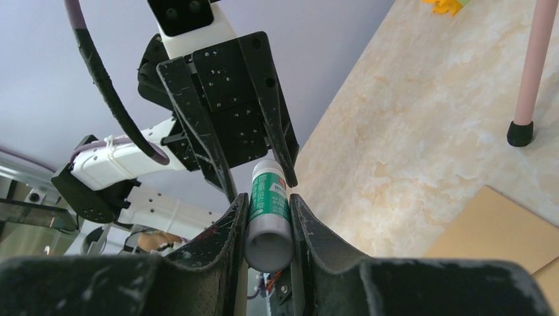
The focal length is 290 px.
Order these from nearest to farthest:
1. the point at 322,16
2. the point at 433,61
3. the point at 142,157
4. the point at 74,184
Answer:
the point at 142,157
the point at 74,184
the point at 433,61
the point at 322,16

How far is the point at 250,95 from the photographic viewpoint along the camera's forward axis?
0.233 meters

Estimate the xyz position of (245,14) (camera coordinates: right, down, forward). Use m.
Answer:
(-0.083, -0.355, 0.689)

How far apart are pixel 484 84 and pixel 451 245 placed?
0.690ft

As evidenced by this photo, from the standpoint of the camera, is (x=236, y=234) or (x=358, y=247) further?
(x=358, y=247)

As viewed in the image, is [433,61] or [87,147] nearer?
[87,147]

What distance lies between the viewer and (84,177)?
0.418m

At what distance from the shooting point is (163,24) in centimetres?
21.4

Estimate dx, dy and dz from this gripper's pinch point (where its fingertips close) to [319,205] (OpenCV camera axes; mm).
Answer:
(86, 75, 444)

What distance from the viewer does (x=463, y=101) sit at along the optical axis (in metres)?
0.380

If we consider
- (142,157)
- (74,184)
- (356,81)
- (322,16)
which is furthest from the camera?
(322,16)

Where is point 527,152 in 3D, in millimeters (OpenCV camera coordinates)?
(251, -8, 286)

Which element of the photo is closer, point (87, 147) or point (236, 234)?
point (236, 234)

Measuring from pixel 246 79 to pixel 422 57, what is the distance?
1.305 ft

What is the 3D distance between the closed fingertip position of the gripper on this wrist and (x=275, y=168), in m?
0.024

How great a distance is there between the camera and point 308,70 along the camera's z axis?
771mm

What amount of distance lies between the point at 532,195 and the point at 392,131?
239mm

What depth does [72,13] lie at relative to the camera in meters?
0.159

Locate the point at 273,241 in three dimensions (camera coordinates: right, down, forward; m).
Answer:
(-0.002, 0.026, 0.091)

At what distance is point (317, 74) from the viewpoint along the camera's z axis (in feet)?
2.555

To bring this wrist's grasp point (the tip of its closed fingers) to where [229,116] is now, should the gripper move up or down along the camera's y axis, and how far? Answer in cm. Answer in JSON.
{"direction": "up", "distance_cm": 5.6}

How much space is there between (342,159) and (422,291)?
1.875 ft

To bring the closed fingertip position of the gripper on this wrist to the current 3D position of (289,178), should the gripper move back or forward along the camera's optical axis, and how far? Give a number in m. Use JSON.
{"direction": "forward", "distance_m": 0.039}

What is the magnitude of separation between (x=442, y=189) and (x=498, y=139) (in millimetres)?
82

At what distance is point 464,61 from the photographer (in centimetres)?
40.7

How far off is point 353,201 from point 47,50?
744 mm

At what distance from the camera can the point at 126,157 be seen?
391 millimetres
